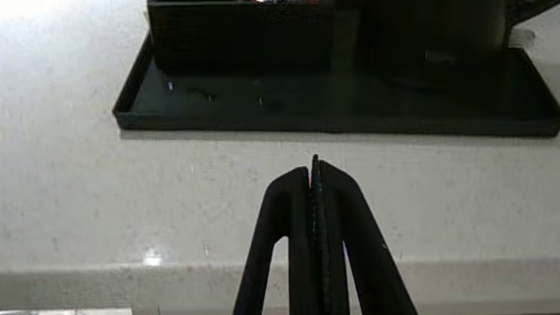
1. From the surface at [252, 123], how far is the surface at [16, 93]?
Roughly 212 millimeters.
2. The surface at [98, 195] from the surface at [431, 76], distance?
Roughly 293 millimeters.
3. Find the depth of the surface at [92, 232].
Roughly 367 millimeters.
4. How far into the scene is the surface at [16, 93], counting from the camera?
Roughly 499 millimeters.
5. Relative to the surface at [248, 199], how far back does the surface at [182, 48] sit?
Roughly 131 millimeters.
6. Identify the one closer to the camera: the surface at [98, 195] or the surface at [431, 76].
The surface at [98, 195].
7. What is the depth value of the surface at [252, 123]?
Roughly 455 millimeters.
